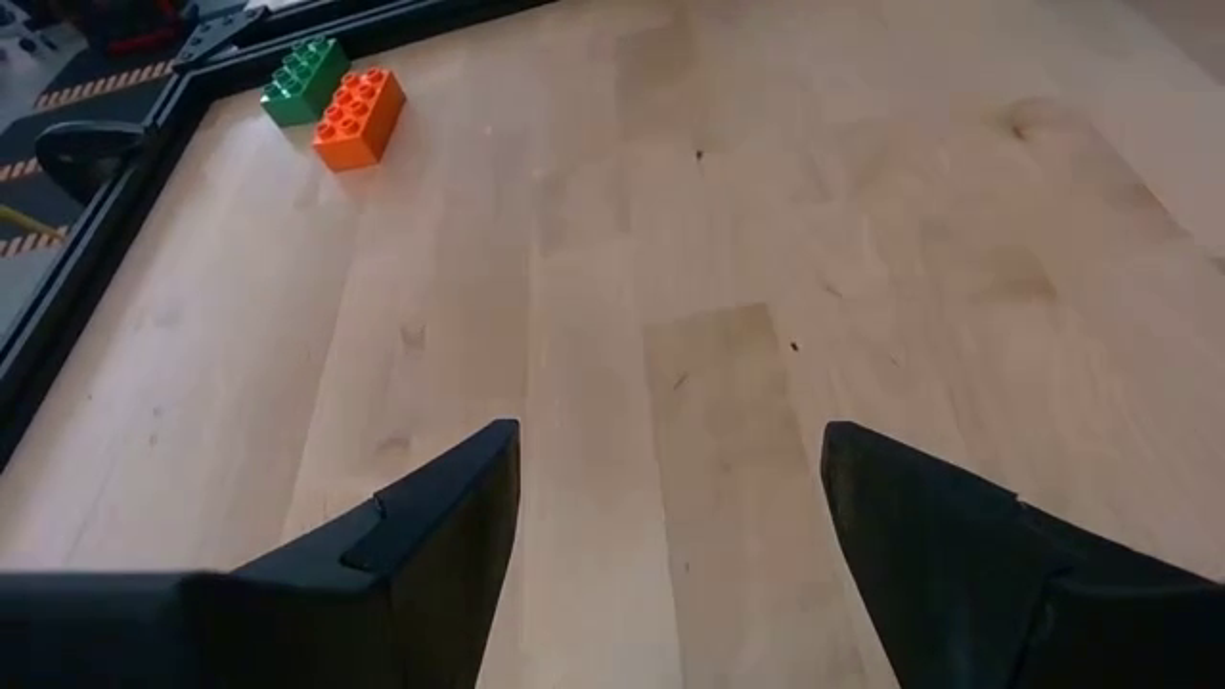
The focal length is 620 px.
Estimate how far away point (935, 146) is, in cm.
25.6
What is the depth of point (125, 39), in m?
2.842
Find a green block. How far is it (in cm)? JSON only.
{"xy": [295, 98], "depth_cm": 38.2}
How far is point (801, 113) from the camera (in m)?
0.287
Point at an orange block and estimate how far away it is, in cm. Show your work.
Pixel: (355, 127)
Endpoints: (330, 106), (389, 133)
Size in pixels = √((389 − 330)² + (133 − 106)²) = 65 px
Real size ≈ 3.5 cm
Distance = focal length × real size / size in pixels = 620 × 3.5 / 65 = 33.4 cm
